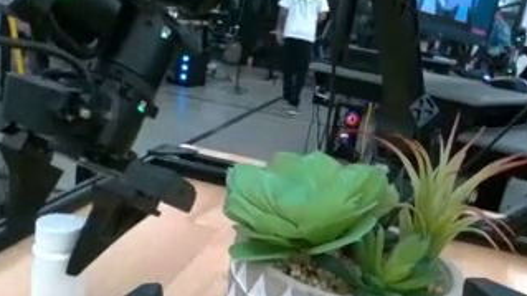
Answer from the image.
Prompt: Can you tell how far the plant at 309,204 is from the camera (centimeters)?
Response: About 27.0 cm from the camera.

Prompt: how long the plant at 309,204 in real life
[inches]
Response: Estimated 3.7 in.

